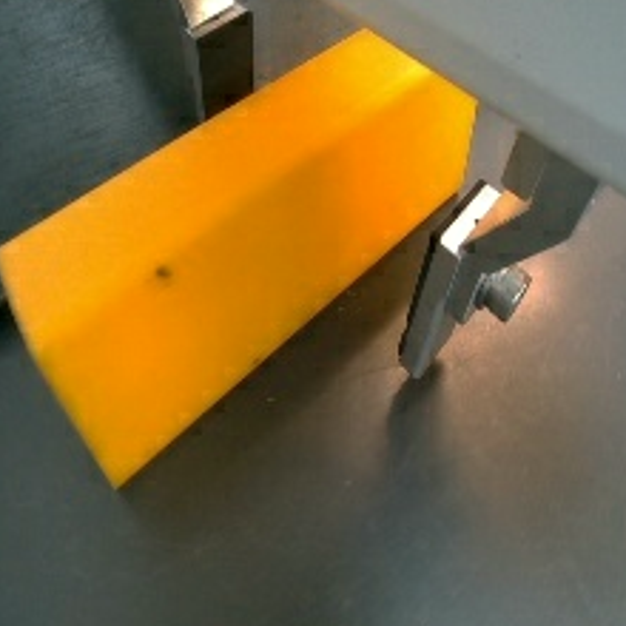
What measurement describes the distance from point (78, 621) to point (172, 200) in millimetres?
80

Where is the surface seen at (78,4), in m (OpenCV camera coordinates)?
(-0.086, -0.085, 0.158)

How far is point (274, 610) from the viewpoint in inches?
4.11

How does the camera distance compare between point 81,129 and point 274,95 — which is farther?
point 81,129

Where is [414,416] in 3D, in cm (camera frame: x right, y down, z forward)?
(2.9, 2.3, 13.2)

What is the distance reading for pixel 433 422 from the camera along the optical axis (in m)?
0.13

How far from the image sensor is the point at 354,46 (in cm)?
14.3

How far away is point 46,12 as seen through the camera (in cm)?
15.5

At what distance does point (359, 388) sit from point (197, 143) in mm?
71

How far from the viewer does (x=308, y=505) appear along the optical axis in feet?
0.39

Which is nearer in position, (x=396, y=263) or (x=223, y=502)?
(x=223, y=502)

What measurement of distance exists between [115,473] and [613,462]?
0.13 m

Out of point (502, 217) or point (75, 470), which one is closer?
point (502, 217)

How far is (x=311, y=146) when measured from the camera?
0.12m

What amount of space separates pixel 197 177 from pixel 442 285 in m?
0.06

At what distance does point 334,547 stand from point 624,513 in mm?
73

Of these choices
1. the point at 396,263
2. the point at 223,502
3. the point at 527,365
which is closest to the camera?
the point at 223,502

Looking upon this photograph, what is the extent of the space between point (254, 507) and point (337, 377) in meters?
0.04

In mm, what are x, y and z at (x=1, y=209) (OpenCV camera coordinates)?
(-110, -28, 150)

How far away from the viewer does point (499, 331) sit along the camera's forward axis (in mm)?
147

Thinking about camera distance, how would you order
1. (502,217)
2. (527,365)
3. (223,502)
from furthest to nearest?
(527,365)
(223,502)
(502,217)

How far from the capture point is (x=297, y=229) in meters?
0.12

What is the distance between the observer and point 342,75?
13.5 centimetres
